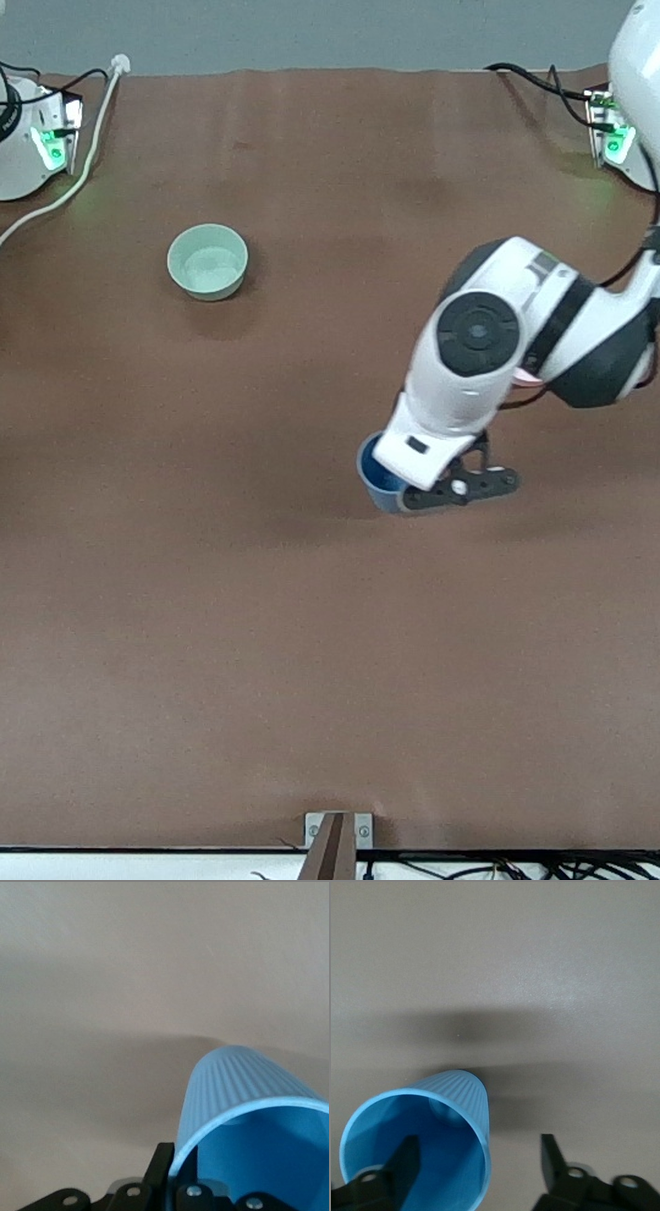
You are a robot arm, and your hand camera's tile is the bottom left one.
lens-to-surface at 264,909 distance: 24 centimeters
lens-to-surface at 324,1147 distance: 17 centimeters
lens-to-surface at 46,1147 distance: 29 centimeters
